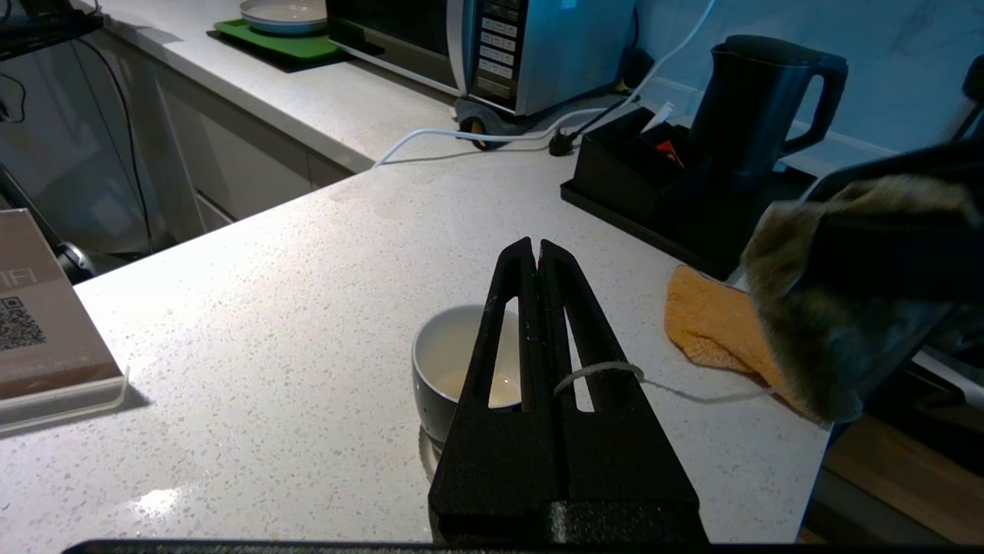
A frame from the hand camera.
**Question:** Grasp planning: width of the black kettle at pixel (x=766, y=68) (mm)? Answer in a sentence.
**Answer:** In reality, the black kettle at pixel (x=766, y=68) is 192 mm wide.

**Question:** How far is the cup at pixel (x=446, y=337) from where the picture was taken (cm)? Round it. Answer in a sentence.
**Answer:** The cup at pixel (x=446, y=337) sits 34 cm from the camera.

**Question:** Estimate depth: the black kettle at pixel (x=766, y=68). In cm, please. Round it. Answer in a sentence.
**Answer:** The z-distance from the camera to the black kettle at pixel (x=766, y=68) is 64 cm.

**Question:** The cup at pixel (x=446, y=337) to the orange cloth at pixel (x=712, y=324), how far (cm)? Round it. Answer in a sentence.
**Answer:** From the cup at pixel (x=446, y=337) to the orange cloth at pixel (x=712, y=324) it is 28 cm.

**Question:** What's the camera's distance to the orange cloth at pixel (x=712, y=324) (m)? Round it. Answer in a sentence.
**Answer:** Looking through the camera, the orange cloth at pixel (x=712, y=324) is about 0.48 m away.

